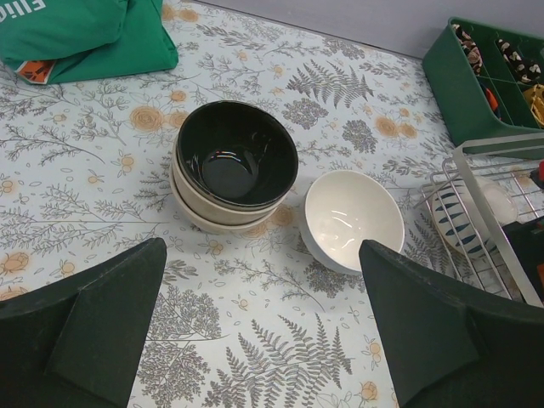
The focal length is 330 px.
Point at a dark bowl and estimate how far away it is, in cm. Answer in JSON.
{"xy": [236, 153], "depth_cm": 34.4}
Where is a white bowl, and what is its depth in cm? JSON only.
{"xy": [350, 210], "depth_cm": 39.5}
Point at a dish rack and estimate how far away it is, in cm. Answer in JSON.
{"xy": [480, 274], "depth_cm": 44.5}
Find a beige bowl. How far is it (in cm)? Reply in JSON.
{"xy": [208, 210], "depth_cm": 29.1}
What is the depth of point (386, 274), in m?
0.120
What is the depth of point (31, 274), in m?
0.305
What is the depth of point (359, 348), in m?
0.362
